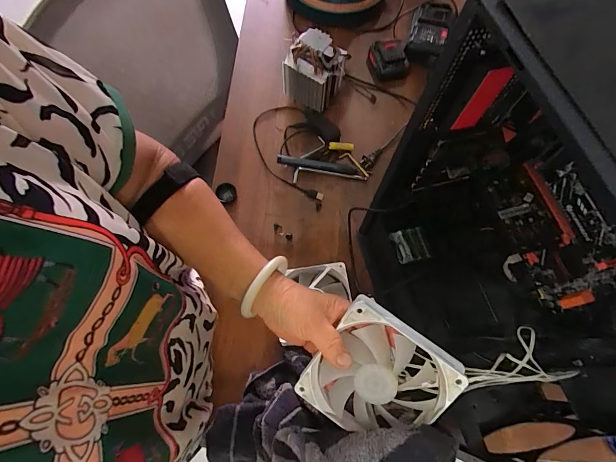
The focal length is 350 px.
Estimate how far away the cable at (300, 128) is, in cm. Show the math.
Opposite edges: (294, 106), (316, 204)
Actual size ≈ 19.9 cm
Apparent size = √((316 - 294)² + (204 - 106)²) = 100 px
Depth = focal length · actual size / apparent size = 350 · 19.9 / 100 = 69.6 cm
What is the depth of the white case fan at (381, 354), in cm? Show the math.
Opposite edges: (341, 318), (455, 400)
Actual size ≈ 13.7 cm
Apparent size = √((455 - 341)² + (400 - 318)²) = 140 px
Depth = focal length · actual size / apparent size = 350 · 13.7 / 140 = 34.2 cm
